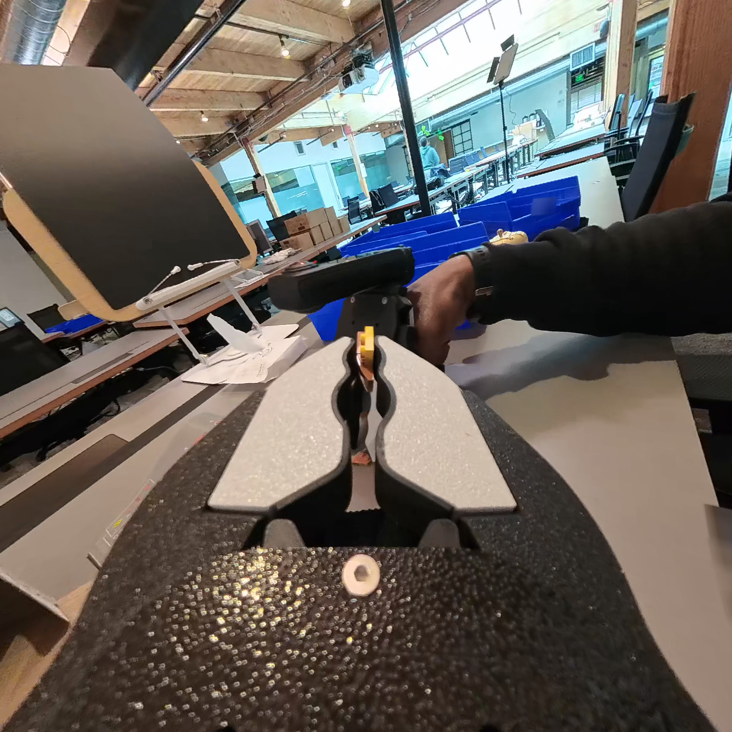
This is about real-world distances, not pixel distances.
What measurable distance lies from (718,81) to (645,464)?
173.0cm

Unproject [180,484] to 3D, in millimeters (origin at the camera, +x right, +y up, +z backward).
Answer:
(-40, -26, -67)

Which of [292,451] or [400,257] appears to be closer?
[292,451]

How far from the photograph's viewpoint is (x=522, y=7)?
14.516 feet

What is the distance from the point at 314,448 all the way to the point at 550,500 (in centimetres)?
5.3

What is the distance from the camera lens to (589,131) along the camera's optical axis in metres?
4.004

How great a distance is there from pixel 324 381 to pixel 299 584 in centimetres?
5.8

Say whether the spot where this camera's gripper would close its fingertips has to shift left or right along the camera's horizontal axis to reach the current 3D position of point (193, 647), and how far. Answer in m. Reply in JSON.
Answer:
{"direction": "left", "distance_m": 0.023}

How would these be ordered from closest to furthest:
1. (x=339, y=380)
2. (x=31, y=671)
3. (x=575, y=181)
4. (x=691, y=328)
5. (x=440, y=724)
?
(x=440, y=724) → (x=339, y=380) → (x=31, y=671) → (x=691, y=328) → (x=575, y=181)

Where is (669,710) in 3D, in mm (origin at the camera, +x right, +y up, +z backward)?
(39, -45, -40)

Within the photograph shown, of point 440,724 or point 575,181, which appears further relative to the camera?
point 575,181

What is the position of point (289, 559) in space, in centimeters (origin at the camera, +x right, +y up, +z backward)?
(-1.3, -3.2, -5.1)

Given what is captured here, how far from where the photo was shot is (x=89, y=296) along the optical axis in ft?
1.643

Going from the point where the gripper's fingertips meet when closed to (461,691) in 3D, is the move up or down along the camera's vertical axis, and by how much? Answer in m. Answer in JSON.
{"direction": "down", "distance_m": 0.051}

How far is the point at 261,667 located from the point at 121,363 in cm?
180.3

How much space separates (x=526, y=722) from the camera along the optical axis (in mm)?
36

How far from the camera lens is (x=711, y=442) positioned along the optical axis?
249 mm

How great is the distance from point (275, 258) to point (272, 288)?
2623 mm

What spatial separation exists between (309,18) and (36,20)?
3714 millimetres

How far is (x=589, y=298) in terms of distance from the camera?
279mm

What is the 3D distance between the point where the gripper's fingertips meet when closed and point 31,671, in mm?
321

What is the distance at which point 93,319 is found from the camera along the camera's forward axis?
10.733ft

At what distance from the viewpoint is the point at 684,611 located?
0.470 ft

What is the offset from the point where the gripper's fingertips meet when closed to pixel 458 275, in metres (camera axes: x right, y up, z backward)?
(0.084, 0.072, -0.135)

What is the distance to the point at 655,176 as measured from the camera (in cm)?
74.3

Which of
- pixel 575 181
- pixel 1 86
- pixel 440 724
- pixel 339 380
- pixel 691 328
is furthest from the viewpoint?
pixel 575 181

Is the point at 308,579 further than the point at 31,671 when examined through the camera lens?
No
